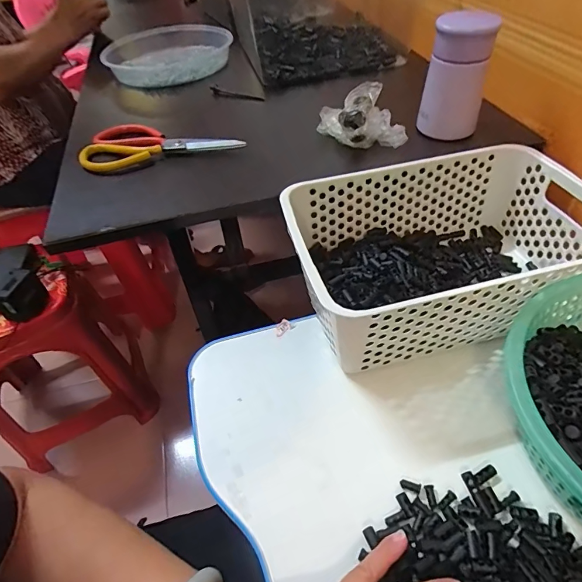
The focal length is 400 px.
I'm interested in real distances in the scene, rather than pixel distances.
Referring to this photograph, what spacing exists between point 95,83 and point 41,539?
734 millimetres

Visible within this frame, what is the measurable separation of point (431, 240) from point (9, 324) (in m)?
0.804

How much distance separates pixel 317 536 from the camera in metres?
0.315

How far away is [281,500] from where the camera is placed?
337 millimetres

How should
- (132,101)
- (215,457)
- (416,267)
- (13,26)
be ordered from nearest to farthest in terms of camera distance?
(215,457)
(416,267)
(132,101)
(13,26)

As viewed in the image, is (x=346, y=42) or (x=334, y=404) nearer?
(x=334, y=404)

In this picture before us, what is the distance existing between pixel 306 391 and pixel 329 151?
0.313 m

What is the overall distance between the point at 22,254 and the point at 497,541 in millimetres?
1046

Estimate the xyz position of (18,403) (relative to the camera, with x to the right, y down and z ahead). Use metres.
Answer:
(-0.803, 0.331, 1.187)

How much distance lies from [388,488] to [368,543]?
4.4cm

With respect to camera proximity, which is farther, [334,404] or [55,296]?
[55,296]

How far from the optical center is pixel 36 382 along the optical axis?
124.9 centimetres

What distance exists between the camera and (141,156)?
51.8 centimetres

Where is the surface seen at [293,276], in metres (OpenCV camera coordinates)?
(0.005, -0.024, 0.708)

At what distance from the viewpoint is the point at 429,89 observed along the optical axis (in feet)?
1.650

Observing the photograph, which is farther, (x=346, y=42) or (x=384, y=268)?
(x=346, y=42)

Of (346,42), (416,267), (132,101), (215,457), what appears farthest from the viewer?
(346,42)

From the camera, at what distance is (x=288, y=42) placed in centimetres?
71.8

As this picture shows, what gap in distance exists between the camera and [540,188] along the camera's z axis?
0.469 m

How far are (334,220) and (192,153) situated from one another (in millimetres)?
208

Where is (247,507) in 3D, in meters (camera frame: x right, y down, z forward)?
(-0.036, 0.180, 0.335)

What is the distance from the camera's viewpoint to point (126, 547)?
0.985 feet

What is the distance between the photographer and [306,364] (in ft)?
1.383
